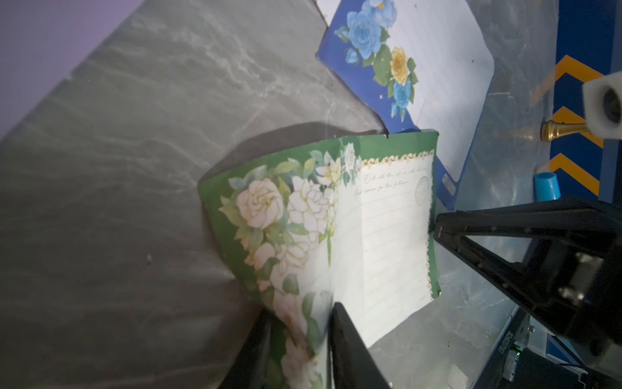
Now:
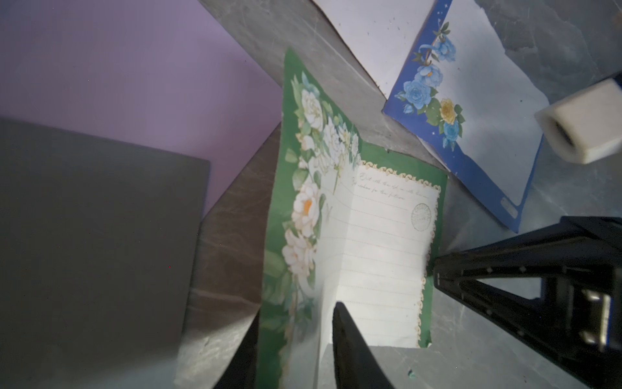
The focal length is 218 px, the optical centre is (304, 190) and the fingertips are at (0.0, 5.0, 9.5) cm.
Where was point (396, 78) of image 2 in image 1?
[338, 2]
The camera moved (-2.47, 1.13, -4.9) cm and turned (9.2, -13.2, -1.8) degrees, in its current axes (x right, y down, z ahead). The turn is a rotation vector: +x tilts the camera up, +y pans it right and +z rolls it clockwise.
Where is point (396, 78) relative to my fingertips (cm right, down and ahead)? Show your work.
Match in image 1: (338, 2)
Lens distortion: small
Corrected for the turn = (338, 2) rotated by (-9.2, 13.2, 1.8) degrees = (390, 49)
Shift in y = 49 - 78 = -29 px
Pixels from centre = 49 - 190 = -141 px
Depth = (focal length * move down - pixels from centre * move ahead) / shift = (218 * 1.13 - (-141) * (-4.9)) / (-29) = (246.34 - 690.9) / (-29) = -444.56 / (-29) = 15.3 cm
Right of the camera: about 6.5 cm
Down from the camera: about -7.4 cm
Offset = (right, down, depth) - fingertips = (6.5, -7.4, 15.3) - (0.0, 5.0, 9.5) = (6.5, -12.4, 5.8) cm
Between the fingers? no
